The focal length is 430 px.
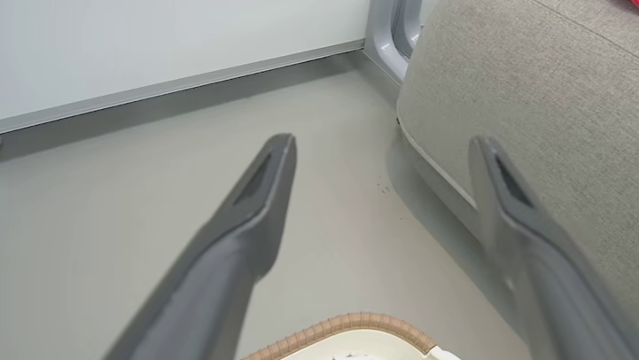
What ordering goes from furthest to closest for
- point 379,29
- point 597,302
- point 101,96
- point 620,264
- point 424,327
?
point 379,29 > point 101,96 > point 424,327 > point 620,264 > point 597,302

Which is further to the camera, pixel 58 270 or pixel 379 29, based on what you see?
pixel 379 29

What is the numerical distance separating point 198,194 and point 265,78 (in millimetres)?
292

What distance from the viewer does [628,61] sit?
0.31m

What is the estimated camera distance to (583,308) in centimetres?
6.5

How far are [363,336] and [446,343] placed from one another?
0.574ft

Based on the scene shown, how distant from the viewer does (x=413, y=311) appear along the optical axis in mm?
518

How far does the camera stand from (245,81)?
801 mm

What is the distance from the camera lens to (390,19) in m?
0.77

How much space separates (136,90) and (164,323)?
0.65m

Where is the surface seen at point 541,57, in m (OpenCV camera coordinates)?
(0.196, -0.109, 0.356)

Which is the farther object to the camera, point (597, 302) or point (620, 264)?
point (620, 264)

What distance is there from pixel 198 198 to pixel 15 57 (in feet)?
0.90

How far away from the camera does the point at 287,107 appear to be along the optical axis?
0.76 meters

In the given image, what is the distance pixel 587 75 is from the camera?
12.95 inches

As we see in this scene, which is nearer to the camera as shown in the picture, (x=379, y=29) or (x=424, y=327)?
(x=424, y=327)

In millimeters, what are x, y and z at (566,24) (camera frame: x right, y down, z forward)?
(215, -136, 347)

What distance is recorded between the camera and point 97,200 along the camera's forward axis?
60.3 cm

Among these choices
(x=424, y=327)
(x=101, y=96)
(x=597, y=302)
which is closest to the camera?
(x=597, y=302)

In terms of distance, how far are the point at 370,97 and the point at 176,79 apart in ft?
1.11

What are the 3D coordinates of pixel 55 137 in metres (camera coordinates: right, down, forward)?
(-0.388, -0.063, 0.675)

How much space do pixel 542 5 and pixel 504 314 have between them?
0.36m

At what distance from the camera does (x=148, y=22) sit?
1.934 ft
